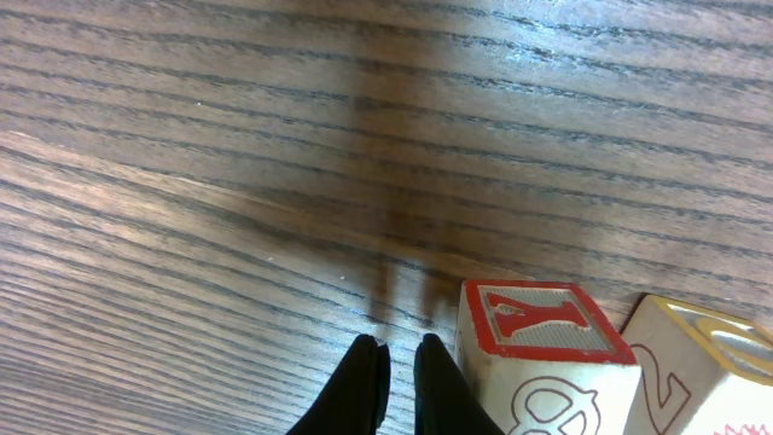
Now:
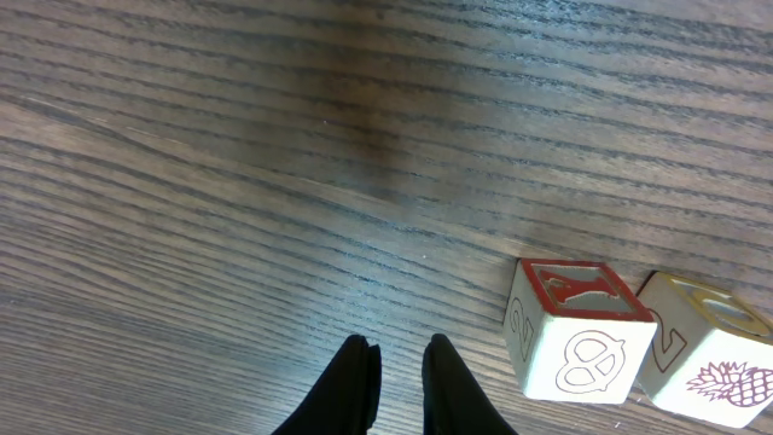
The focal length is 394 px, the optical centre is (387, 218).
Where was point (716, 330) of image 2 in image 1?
[731, 376]
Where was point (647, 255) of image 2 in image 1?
[633, 272]
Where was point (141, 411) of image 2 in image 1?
out of view
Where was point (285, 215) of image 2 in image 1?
[166, 227]
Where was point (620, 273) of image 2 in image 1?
[598, 297]
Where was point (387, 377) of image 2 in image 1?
hidden
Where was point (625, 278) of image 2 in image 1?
[605, 303]
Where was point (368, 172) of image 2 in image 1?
[261, 168]
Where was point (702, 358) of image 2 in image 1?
[713, 417]
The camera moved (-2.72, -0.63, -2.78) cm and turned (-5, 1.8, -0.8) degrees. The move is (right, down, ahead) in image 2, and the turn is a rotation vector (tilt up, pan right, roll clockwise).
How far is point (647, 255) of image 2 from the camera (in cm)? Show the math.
Match in image 1: (633, 272)
Lens distortion: small
With the camera's turn undone = (633, 272) rotated by (5, -1.8, 0.8) degrees = (614, 240)
Shift in x = 614 - 647 = -33 px
Pixels from centre = 614 - 387 = 227 px
Depth = (focal length · move right - pixels from centre · move ahead) / shift = (394 · (-2.72) - 227 · (-2.78)) / (-33) = (-1071.68 - (-631.06)) / (-33) = -440.62 / (-33) = 13.4 cm
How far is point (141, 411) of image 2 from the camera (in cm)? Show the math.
Match in image 1: out of view, so can't triangulate
Estimated depth ≈ 16.8 cm
